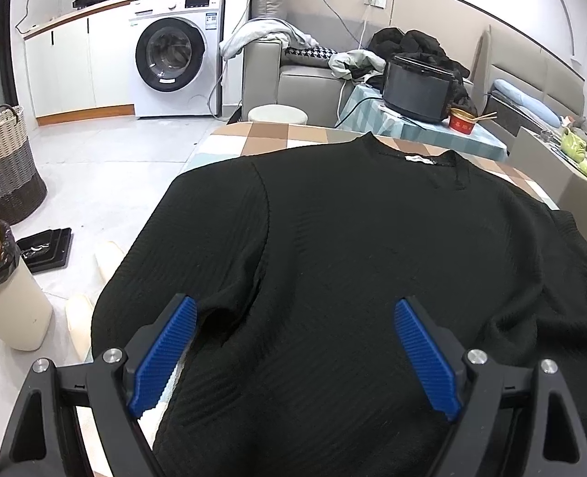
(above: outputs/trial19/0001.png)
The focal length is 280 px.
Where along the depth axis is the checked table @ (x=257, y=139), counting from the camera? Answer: Approximately 45.2cm.
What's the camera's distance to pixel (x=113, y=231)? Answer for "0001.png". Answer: Approximately 100.6cm.
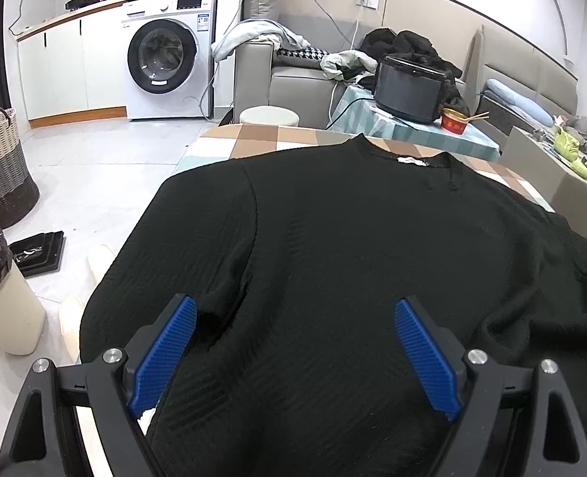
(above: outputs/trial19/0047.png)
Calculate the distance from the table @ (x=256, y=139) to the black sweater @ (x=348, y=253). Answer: Approximately 31.0cm.
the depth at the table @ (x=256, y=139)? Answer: Approximately 47.5cm.
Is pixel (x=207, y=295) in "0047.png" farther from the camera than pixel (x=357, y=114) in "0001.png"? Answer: No.
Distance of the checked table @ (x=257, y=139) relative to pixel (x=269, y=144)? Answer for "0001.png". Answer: Approximately 2.7cm.
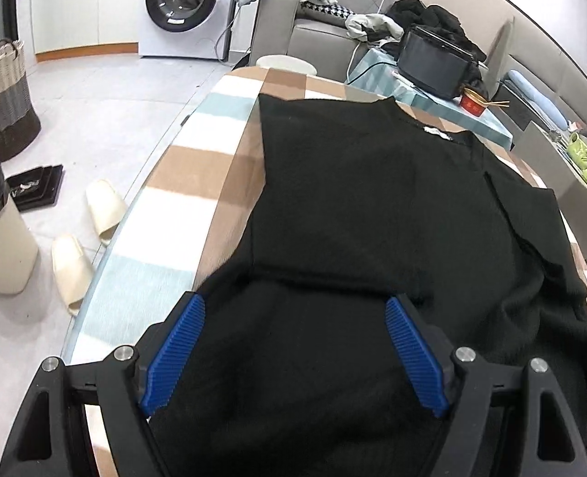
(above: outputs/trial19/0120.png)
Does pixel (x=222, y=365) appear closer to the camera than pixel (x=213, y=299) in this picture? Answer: Yes.
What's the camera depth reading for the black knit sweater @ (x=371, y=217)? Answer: Approximately 24.0cm.
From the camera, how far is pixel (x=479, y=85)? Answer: Approximately 114.3cm.
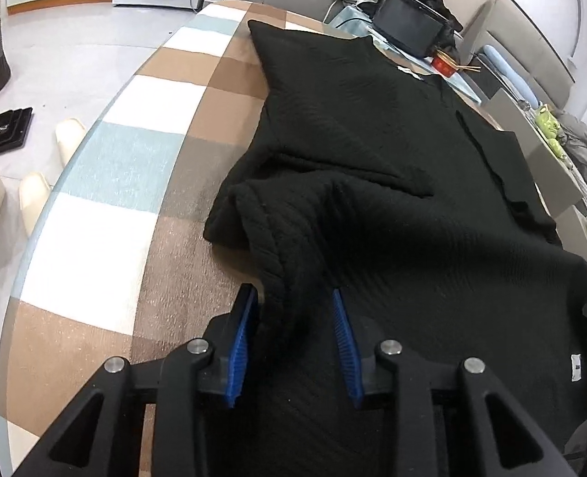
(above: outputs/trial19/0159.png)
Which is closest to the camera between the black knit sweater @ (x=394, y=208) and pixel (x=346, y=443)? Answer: Pixel (x=346, y=443).
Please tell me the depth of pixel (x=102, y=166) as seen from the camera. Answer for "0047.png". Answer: Approximately 135.4cm.
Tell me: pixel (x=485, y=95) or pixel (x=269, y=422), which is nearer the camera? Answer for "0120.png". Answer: Pixel (x=269, y=422).
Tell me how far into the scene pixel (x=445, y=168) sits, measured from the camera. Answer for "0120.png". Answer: Approximately 32.2cm.
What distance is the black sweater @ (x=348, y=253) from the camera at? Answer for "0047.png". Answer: Approximately 25.6cm.
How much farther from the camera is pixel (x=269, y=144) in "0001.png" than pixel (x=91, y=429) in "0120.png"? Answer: 32.6cm.
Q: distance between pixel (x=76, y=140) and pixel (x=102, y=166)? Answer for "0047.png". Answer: Approximately 66.7cm.
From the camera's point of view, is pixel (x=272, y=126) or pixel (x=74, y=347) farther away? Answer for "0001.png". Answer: Pixel (x=74, y=347).
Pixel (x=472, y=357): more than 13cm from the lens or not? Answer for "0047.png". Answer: No.
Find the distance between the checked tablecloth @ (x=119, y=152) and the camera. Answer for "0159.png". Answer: Approximately 17.0cm.
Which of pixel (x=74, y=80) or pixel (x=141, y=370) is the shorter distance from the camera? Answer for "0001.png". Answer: Pixel (x=141, y=370).
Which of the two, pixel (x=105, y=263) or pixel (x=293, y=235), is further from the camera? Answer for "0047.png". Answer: Pixel (x=105, y=263).
